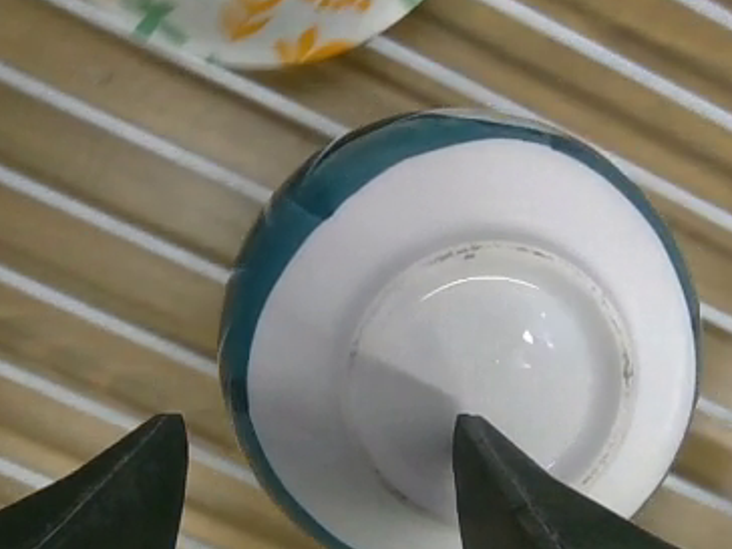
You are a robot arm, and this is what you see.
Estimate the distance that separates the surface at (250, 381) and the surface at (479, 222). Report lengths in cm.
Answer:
About 5.3 cm.
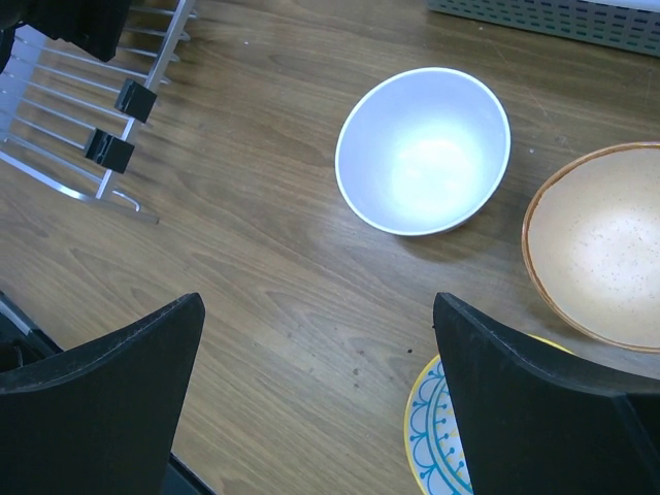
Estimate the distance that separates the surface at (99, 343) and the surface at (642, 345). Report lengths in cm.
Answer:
About 24.1 cm.
